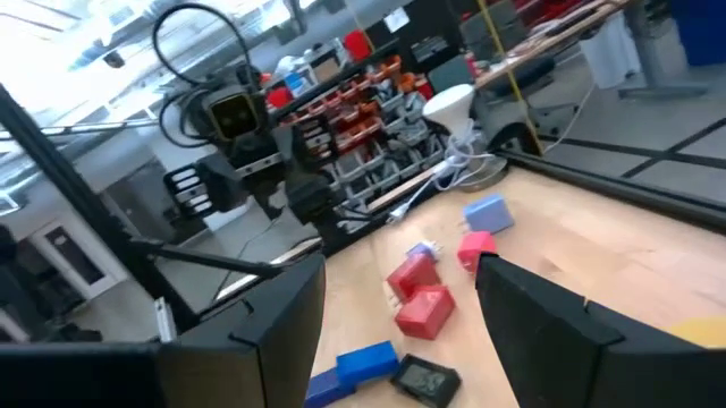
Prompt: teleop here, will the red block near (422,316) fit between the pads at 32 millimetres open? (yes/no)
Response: no

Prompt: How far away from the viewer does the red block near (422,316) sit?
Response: 387 millimetres

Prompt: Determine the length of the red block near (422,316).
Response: 66 millimetres

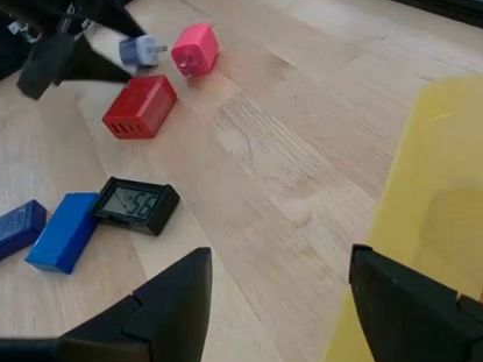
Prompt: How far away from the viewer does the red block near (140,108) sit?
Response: 319 millimetres

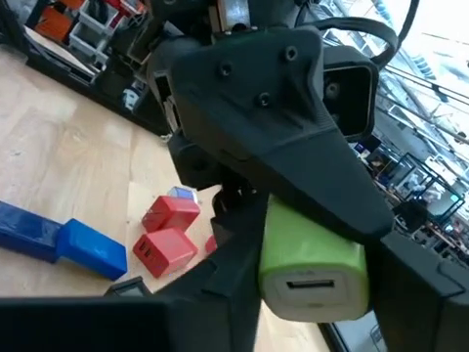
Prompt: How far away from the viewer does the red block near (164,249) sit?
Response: 348 millimetres

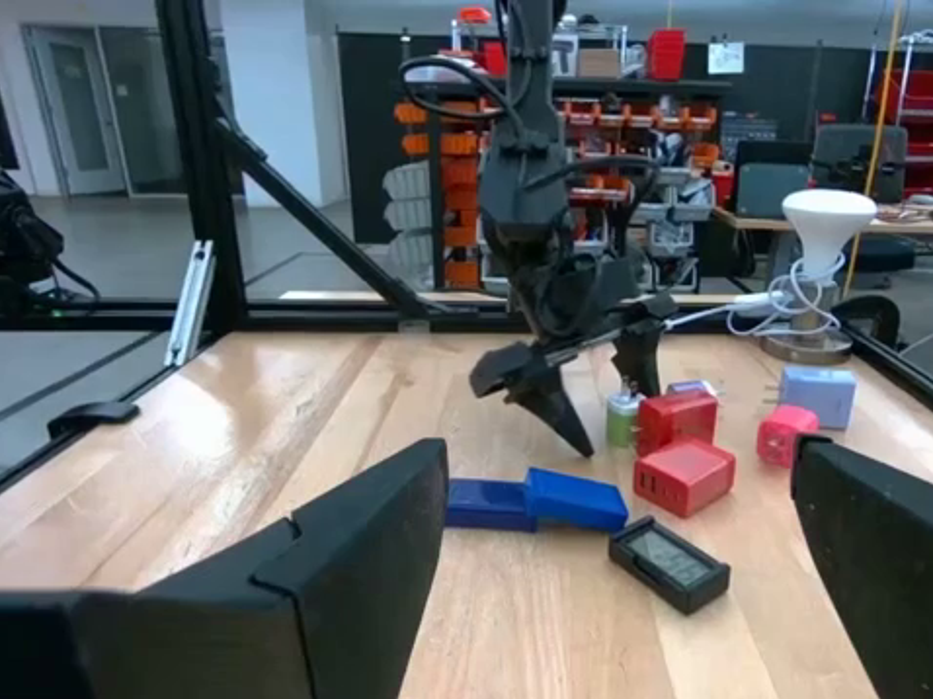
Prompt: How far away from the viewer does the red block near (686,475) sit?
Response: 409 millimetres

